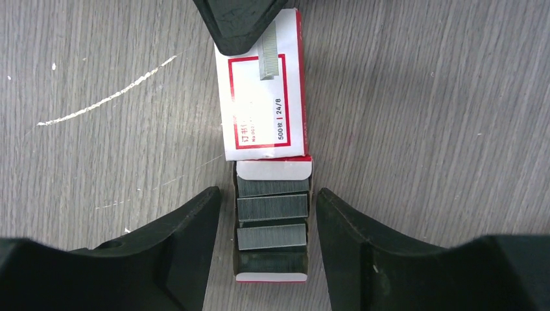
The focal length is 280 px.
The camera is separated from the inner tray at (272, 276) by 14 cm.
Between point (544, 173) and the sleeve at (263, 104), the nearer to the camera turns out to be the sleeve at (263, 104).
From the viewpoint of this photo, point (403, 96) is 15 cm away.
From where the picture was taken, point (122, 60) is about 14 cm away.
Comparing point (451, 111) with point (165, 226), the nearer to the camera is point (165, 226).
